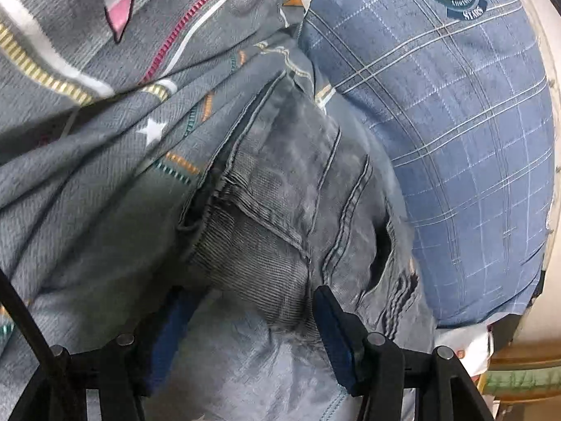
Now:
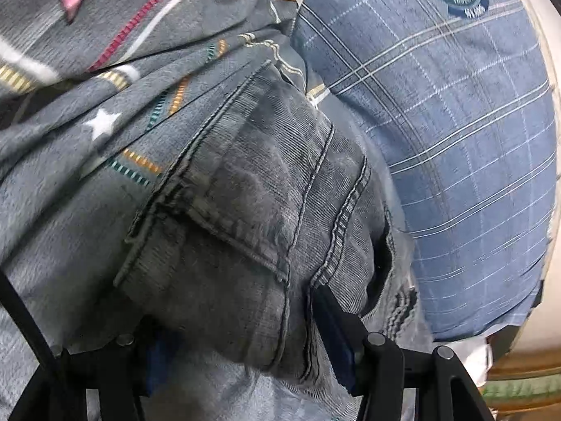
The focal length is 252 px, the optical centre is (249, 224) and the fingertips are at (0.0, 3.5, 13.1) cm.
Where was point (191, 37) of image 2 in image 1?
[216, 50]
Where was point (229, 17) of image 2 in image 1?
[246, 29]
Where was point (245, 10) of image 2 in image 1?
[259, 20]
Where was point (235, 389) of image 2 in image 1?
[261, 355]
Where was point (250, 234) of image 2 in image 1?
[281, 220]
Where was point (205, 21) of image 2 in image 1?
[227, 35]
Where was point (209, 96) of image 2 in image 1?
[232, 104]
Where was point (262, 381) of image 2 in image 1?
[283, 348]
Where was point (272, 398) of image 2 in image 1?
[291, 365]
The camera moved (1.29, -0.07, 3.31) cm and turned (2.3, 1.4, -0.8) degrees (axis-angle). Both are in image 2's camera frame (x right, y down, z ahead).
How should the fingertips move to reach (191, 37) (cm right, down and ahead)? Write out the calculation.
In image 1: (216, 50)
Lens distortion: too large to triangulate
Estimated depth ≈ 13.9 cm
Right of the camera ≈ -4.2 cm
Down from the camera ≈ -13.4 cm
From the fingertips = (right, down, depth) − fingertips = (-4.2, -13.4, 13.9) − (0.0, 3.5, 13.1) = (-4.2, -16.9, 0.8) cm
Would the fingertips close on that exact spot? no
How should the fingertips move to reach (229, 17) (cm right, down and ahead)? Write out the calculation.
In image 1: (246, 29)
Lens distortion: too large to triangulate
Estimated depth ≈ 16.2 cm
Right of the camera ≈ -1.8 cm
Down from the camera ≈ -17.9 cm
From the fingertips = (right, down, depth) − fingertips = (-1.8, -17.9, 16.2) − (0.0, 3.5, 13.1) = (-1.8, -21.4, 3.1) cm
Would the fingertips close on that exact spot? no
